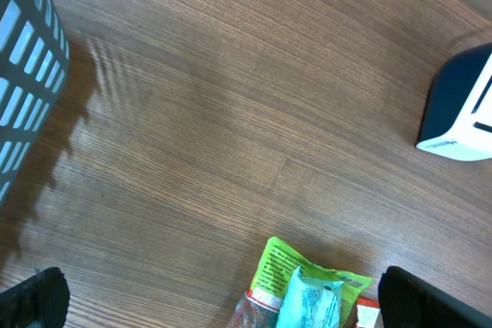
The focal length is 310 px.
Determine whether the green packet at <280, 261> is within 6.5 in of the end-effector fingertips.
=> nope
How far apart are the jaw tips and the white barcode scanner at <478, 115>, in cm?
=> 36.1
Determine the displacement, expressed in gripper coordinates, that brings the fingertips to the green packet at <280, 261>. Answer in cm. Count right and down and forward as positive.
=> (5.9, 15.9, 18.9)
